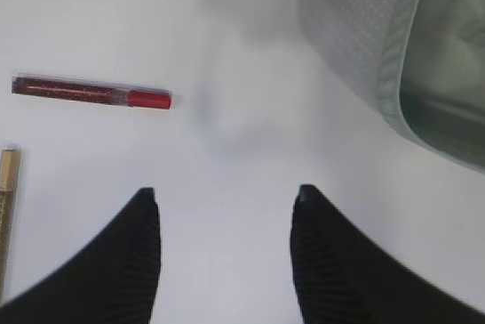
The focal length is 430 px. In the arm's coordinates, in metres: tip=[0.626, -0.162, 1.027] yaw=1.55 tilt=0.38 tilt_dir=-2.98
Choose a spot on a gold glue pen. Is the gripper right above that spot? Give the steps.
Gold glue pen: pixel (3, 199)
Going straight down, the gripper lands at: (238, 124)
Error right in the image ~ -0.189 m
Error up in the image ~ -0.061 m
Image right, in the arm's axes = (cos(yaw), sin(yaw)) = (cos(1.55), sin(1.55)) = (0.021, 1.000)
Image up, in the arm's axes = (-sin(yaw), cos(yaw)) = (-1.000, 0.021)
Move = error right * image right + error up * image up = -0.189 * (0.021, 1.000) + (-0.061) * (-1.000, 0.021) = (0.057, -0.190) m
New position = tip + move = (0.626, -0.162) + (0.057, -0.190) = (0.683, -0.352) m
Distance to move = sqrt(0.057**2 + (-0.190)**2) = 0.198 m
Lined up (within 0.02 m)? 0.198 >= 0.02, so no
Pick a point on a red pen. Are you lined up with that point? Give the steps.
Red pen: pixel (78, 92)
Going straight down, the gripper lands at: (238, 124)
Error right in the image ~ -0.128 m
Error up in the image ~ 0.026 m
Image right, in the arm's axes = (cos(yaw), sin(yaw)) = (cos(1.55), sin(1.55)) = (0.021, 1.000)
Image up, in the arm's axes = (-sin(yaw), cos(yaw)) = (-1.000, 0.021)
Move = error right * image right + error up * image up = -0.128 * (0.021, 1.000) + 0.026 * (-1.000, 0.021) = (-0.029, -0.127) m
New position = tip + move = (0.626, -0.162) + (-0.029, -0.127) = (0.597, -0.289) m
Distance to move = sqrt((-0.029)**2 + (-0.127)**2) = 0.130 m
Lined up (within 0.02 m)? 0.130 >= 0.02, so no
